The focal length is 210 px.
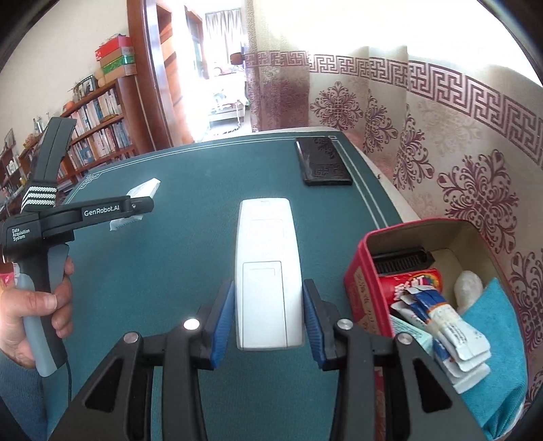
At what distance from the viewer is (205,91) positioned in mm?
2475

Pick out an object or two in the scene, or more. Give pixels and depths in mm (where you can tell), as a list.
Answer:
- black case (323, 166): 324 mm
- red box (356, 268): 165 mm
- white remote (268, 271): 117 mm
- blue cloth (495, 356)

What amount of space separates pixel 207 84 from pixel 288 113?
11.132ft

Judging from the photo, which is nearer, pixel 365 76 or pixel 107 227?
pixel 107 227

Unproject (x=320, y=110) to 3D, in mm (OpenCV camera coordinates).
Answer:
(130, -303, 443)

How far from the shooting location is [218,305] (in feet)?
0.302

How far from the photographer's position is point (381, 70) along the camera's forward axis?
0.239 meters

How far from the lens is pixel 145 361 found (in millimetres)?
60

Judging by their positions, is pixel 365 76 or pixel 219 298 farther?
pixel 365 76

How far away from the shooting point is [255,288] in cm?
11.0

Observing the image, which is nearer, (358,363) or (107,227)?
(358,363)

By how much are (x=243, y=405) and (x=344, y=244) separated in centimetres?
19.7

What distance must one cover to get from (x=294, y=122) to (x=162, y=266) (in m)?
0.509

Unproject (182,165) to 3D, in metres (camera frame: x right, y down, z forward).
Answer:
(-0.174, -0.138, 0.387)

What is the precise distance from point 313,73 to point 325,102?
0.081 m

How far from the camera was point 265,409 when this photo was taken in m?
0.125

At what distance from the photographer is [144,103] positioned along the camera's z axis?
3.542ft

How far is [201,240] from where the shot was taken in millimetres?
250
